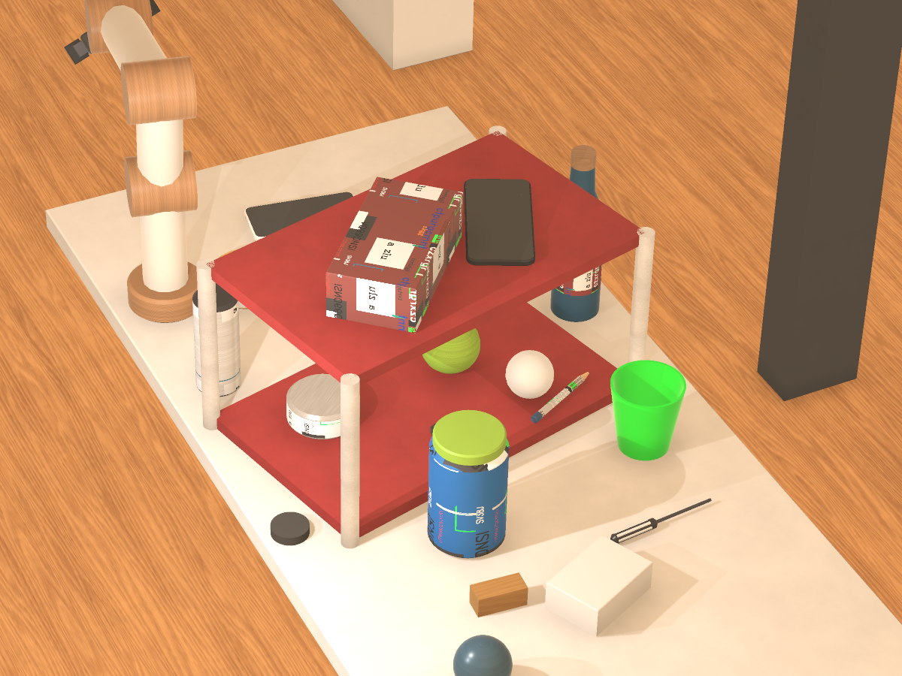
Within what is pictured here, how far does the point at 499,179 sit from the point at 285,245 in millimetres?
272

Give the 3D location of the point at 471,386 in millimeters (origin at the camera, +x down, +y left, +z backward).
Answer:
(57, -24, -3454)

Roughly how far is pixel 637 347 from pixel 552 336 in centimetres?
14.4

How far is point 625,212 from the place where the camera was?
527.6 centimetres

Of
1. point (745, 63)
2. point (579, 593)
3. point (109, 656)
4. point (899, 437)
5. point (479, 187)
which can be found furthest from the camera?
point (745, 63)

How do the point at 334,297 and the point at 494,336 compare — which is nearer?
the point at 334,297

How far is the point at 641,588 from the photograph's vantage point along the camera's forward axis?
319.2 centimetres

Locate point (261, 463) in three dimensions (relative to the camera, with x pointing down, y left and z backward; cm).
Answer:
(14.4, 21.6, -335.3)

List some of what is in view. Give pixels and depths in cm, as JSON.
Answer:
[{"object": "box", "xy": [395, 255], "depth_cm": 318.9}, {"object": "screwdriver", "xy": [647, 525], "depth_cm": 327.5}]

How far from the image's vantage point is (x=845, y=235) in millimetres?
4692

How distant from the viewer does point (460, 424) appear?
10.462ft

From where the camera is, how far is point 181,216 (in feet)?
11.486

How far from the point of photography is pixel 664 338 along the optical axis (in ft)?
16.375

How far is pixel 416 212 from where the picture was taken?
3.252 m

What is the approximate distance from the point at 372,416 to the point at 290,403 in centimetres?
10.1

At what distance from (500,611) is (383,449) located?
0.926 feet

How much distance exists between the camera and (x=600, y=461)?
337.6cm
